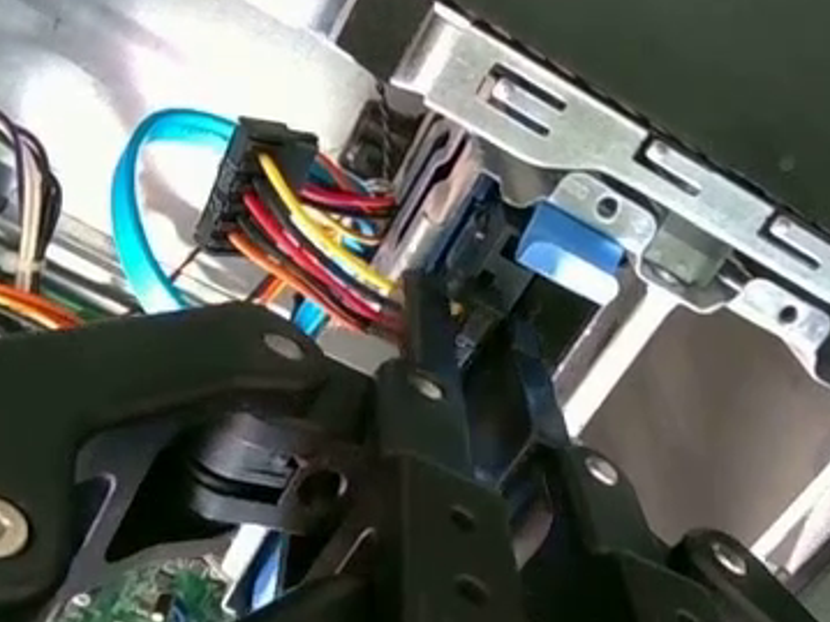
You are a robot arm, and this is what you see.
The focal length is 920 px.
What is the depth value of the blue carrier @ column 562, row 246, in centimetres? 14.1
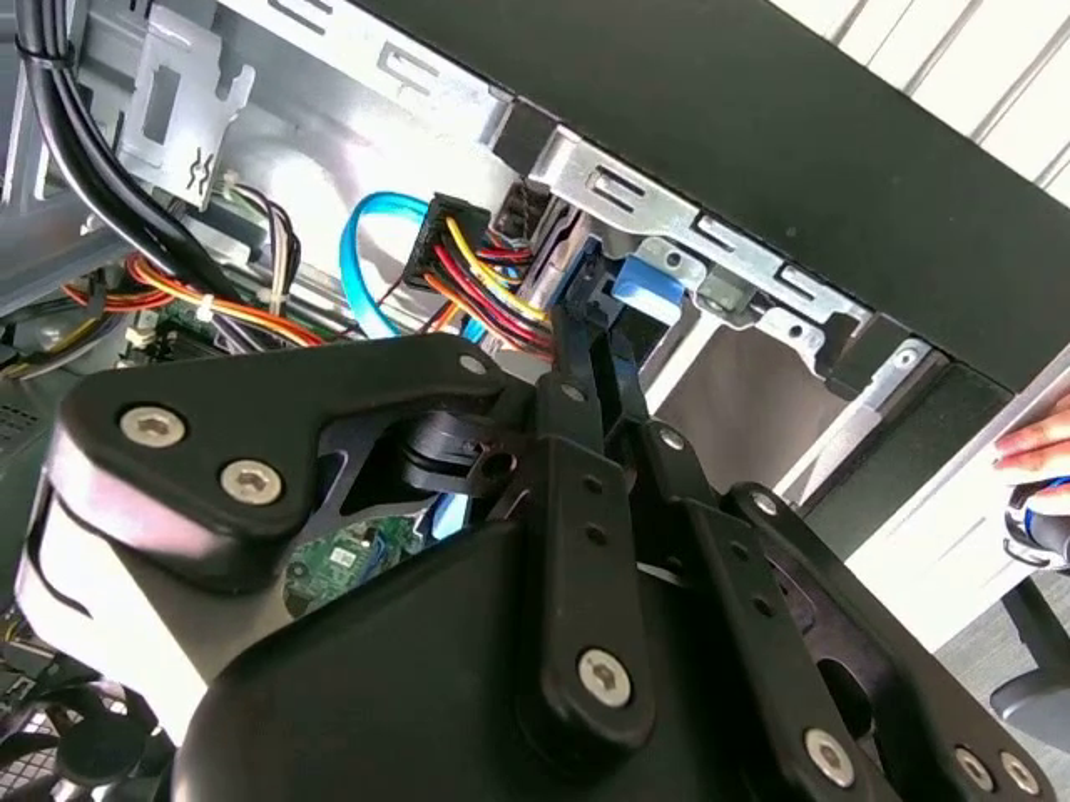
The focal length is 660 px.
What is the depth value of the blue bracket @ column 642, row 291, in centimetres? 15.3
